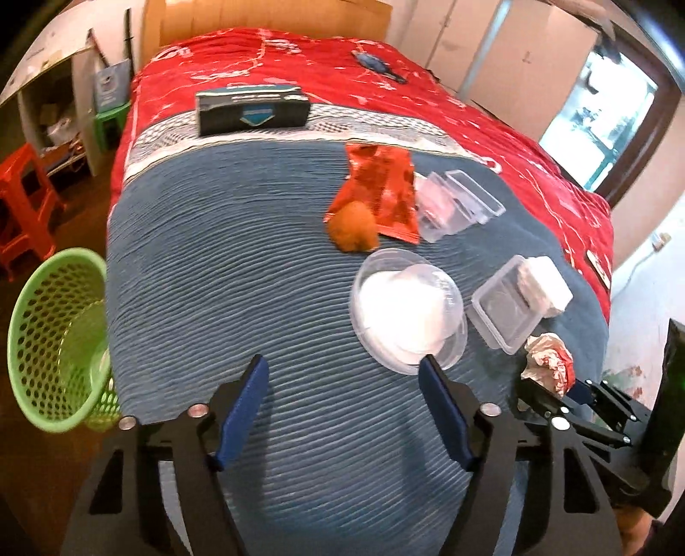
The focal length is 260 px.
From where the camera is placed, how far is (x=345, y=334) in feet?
0.545

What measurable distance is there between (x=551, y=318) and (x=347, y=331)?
0.760 ft

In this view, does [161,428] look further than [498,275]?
No

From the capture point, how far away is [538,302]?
7.87 inches

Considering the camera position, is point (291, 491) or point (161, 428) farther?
point (291, 491)

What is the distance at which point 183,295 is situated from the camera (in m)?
0.168

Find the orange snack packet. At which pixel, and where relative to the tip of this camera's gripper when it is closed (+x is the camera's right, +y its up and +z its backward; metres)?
(379, 188), offset (0.034, 0.125, -0.089)

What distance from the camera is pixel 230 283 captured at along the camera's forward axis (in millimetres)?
174

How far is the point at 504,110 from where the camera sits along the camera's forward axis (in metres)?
1.295

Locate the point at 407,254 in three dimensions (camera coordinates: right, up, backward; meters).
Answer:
(0.055, 0.030, -0.215)

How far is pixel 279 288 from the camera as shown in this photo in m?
0.176

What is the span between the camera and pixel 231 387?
8.7cm

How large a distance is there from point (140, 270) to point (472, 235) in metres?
0.347

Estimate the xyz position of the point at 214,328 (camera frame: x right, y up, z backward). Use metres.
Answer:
(-0.083, -0.025, -0.157)

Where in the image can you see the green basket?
(56, 338)

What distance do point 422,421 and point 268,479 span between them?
97mm

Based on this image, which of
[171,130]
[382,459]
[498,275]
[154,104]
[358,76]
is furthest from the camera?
[358,76]

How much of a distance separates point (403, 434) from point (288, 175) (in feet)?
0.841

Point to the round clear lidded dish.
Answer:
(407, 310)

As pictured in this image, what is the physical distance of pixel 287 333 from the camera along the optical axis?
0.521 ft
